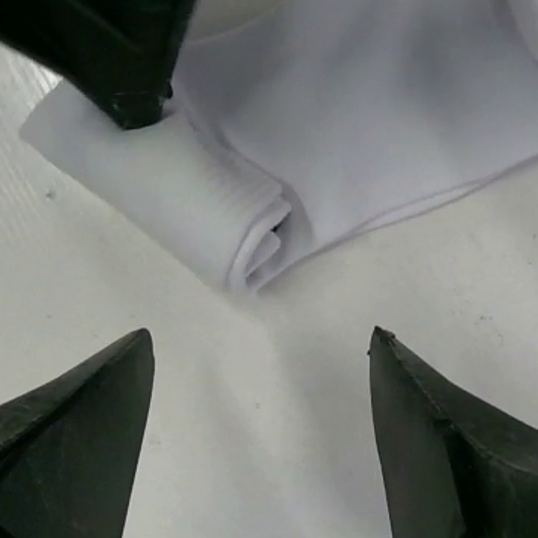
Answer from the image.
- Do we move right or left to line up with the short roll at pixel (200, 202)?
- That's left.
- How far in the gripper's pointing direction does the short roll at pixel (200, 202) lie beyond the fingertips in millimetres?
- 53 mm.
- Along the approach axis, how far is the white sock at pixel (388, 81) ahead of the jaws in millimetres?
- Looks like 97 mm.
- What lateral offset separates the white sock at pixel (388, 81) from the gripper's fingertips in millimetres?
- Probably 41 mm to the right.
